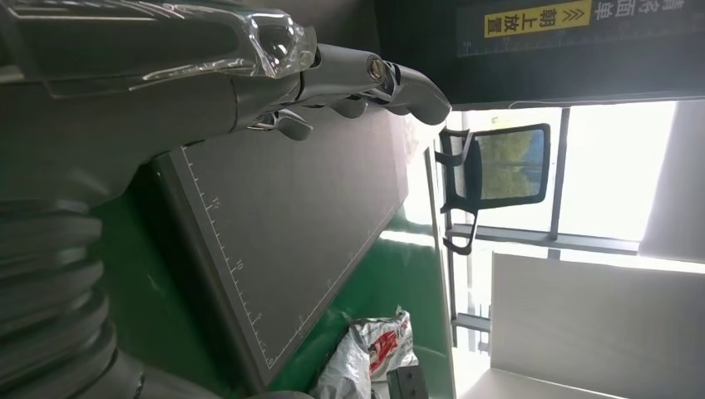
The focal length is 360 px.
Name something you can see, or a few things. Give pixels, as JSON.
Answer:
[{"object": "plate", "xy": [292, 225]}]

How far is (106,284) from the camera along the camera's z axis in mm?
217
